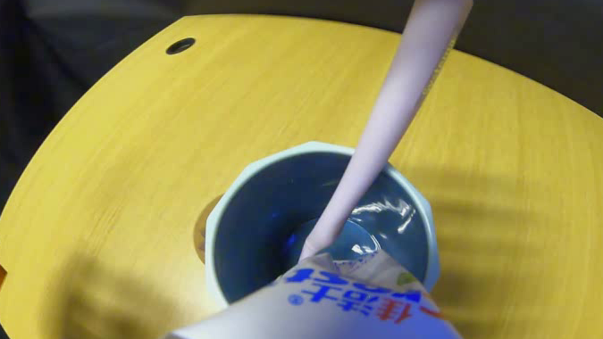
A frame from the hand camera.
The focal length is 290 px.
Seen from the camera, the spot at 479,235 lies at a depth of 19 cm.
The camera is separated from the spot at 311,4 by 37 cm.
Depth comparison of the spot at 151,267 and the spot at 143,170: the farther is the spot at 143,170.
The scene depth at the spot at 302,103 is 28 cm.
Looking through the camera, the spot at 353,116 is about 27 cm away.
The camera is separated from the spot at 154,316 by 18 cm.
The spot at 311,4 and the spot at 143,170 sit about 35 cm from each other.
